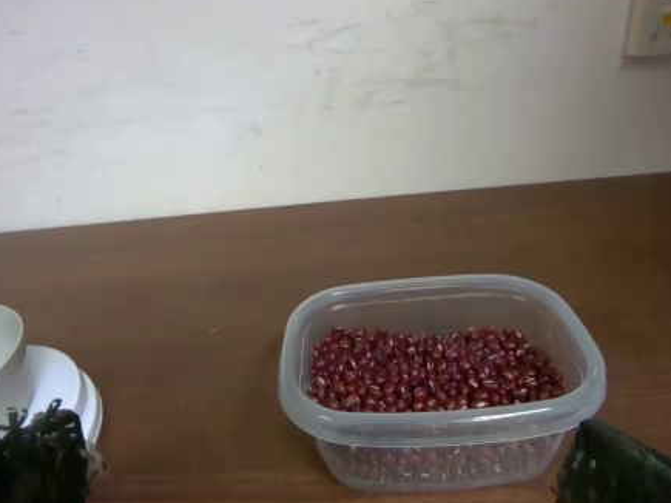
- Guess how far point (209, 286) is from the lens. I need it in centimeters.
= 47.6
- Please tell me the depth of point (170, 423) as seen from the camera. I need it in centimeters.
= 32.8
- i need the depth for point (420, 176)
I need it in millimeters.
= 615
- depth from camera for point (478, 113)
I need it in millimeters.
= 578
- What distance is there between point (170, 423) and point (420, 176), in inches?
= 16.2
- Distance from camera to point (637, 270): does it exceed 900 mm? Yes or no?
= No
